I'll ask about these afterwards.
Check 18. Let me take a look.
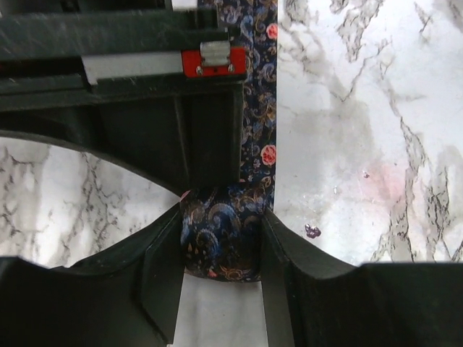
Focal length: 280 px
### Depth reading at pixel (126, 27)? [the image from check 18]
Around 7.8 cm.

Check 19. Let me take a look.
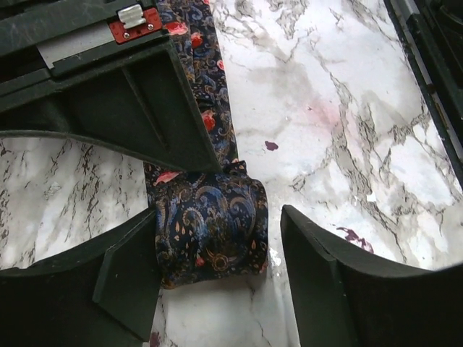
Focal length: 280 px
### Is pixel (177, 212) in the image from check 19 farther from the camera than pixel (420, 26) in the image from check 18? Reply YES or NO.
NO.

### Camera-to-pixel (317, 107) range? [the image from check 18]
Around 18.5 cm.

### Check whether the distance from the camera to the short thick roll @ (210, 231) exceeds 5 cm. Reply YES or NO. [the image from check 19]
YES.

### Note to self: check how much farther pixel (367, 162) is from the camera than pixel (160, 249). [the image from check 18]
Around 9.3 cm.

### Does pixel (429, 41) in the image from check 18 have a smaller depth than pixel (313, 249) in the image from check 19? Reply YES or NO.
NO.

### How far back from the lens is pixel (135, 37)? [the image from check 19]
Around 11.2 cm.

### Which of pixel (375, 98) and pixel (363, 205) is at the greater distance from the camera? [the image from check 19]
Pixel (375, 98).

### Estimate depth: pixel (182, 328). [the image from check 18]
Around 15.1 cm.

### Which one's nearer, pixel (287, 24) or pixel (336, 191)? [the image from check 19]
Pixel (336, 191).

